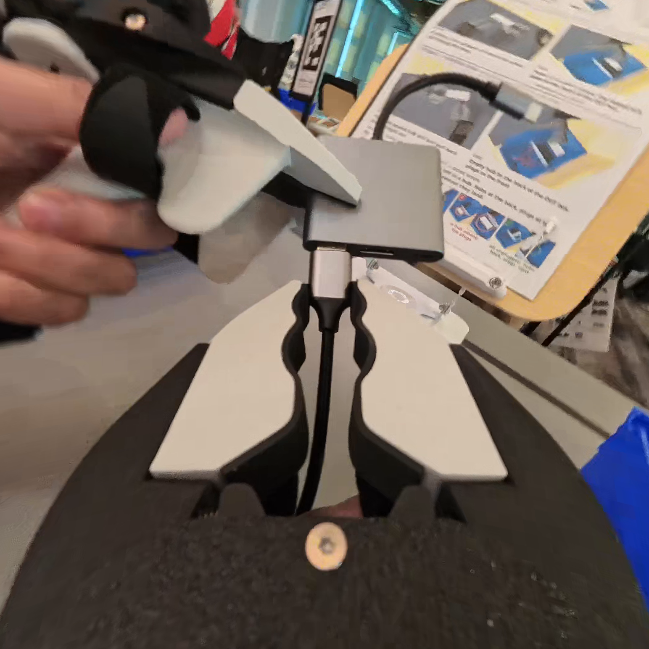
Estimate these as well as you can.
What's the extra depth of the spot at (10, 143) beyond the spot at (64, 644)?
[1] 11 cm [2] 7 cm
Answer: 2
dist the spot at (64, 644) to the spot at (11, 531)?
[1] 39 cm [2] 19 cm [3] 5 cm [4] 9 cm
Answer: 2
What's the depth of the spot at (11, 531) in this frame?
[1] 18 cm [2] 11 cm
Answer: 1
